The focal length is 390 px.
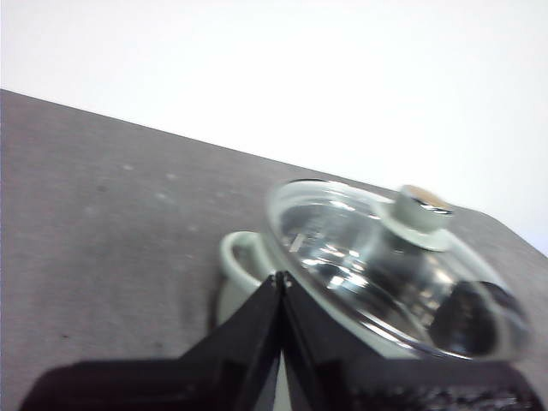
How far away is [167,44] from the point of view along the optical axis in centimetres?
68.8

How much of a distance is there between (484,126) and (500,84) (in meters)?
0.101

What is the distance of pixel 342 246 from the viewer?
42.7 centimetres

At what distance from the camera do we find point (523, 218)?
1.140m

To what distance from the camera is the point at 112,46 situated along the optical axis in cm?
66.4

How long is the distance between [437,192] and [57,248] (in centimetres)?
91.2

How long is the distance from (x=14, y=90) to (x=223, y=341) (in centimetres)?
75.7

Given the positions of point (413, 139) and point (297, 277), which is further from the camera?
point (413, 139)

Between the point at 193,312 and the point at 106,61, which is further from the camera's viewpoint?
the point at 106,61

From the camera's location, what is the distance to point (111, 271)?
1.268 feet

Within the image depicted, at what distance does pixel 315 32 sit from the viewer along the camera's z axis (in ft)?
2.443

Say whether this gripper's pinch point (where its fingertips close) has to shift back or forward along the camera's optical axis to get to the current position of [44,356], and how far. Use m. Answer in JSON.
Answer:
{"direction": "forward", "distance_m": 0.155}

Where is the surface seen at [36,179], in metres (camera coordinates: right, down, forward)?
(-0.296, -0.032, 0.474)

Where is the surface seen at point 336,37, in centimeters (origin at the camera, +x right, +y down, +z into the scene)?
(11.0, -32.9, 75.9)

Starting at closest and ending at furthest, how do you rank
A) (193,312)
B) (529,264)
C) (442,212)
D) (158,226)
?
(442,212), (193,312), (158,226), (529,264)

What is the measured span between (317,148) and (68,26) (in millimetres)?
523

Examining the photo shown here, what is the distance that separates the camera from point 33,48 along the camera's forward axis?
63.3 cm

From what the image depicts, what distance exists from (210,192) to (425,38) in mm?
554

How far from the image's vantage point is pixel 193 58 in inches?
28.00

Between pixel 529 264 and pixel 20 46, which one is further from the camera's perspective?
pixel 529 264

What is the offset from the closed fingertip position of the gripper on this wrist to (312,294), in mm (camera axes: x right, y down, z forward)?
(21, 30, 117)

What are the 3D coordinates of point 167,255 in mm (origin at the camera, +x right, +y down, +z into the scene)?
(-128, 56, 440)

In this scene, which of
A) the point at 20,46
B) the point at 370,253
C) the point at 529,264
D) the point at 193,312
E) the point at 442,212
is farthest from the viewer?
the point at 529,264

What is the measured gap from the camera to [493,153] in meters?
0.997

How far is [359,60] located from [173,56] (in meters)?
0.366

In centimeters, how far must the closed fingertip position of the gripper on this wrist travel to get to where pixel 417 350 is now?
14.4

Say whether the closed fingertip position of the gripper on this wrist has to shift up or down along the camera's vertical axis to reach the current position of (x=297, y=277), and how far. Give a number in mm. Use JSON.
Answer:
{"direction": "down", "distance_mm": 21}
